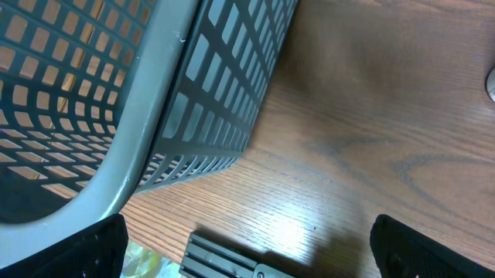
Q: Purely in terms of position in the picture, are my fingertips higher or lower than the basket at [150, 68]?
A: Lower
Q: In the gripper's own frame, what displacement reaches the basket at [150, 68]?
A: Left 40 mm, up 53 mm, forward 35 mm
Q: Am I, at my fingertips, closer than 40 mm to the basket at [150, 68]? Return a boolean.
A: False
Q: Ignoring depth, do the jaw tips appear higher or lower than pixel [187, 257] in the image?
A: Higher
